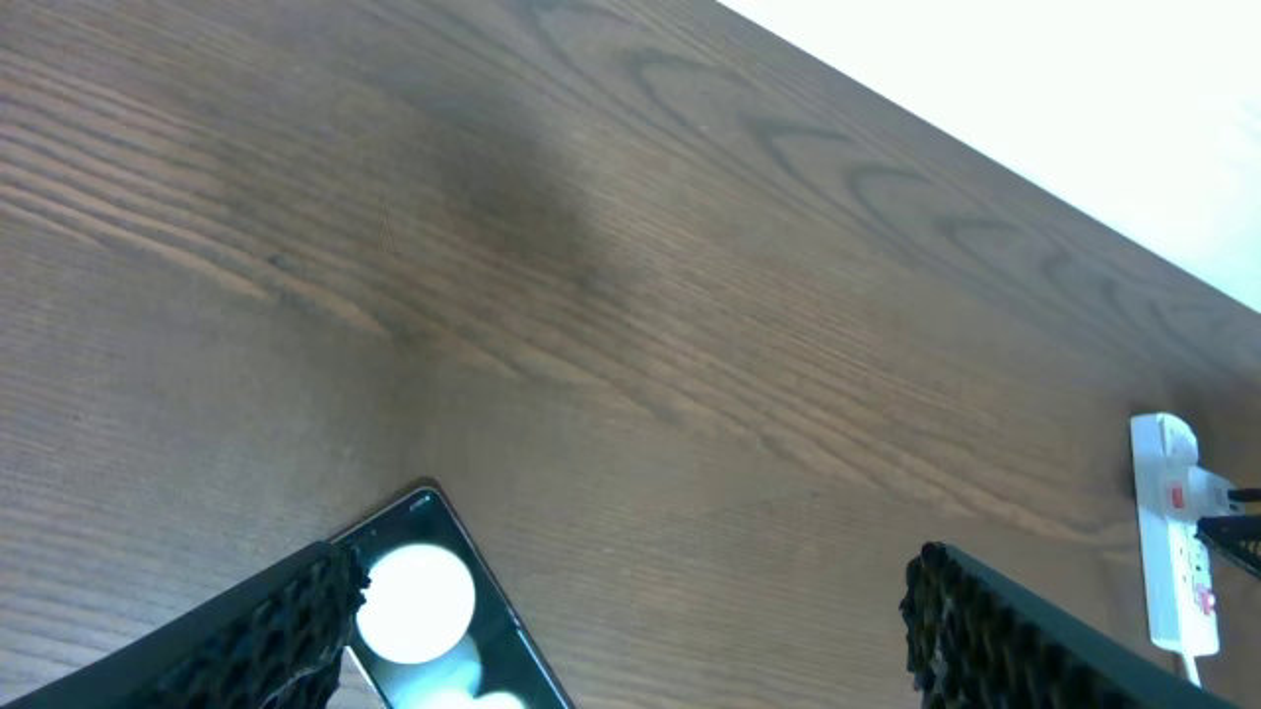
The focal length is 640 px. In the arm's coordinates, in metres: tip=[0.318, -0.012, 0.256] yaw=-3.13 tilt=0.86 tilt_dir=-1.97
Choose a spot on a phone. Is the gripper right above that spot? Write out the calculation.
Phone: pixel (487, 672)
Going straight down, the gripper lands at: (414, 562)
Error right in the picture ≈ 0.042 m
Error up in the picture ≈ -0.053 m
Picture right, in the arm's axes = (cos(yaw), sin(yaw)) = (cos(-3.13), sin(-3.13)) = (-1.000, -0.012)
Picture up, in the arm's axes = (-sin(yaw), cos(yaw)) = (0.012, -1.000)
Move = error right × picture right + error up × picture up = 0.042 × (-1.000, -0.012) + (-0.053) × (0.012, -1.000) = (-0.043, 0.052) m
New position = tip + move = (0.318, -0.012) + (-0.043, 0.052) = (0.275, 0.040) m
Distance to move = √((-0.043)² + 0.052²) = 0.067 m
Lined up (within 0.02 m)? 0.067 ≥ 0.02, so no
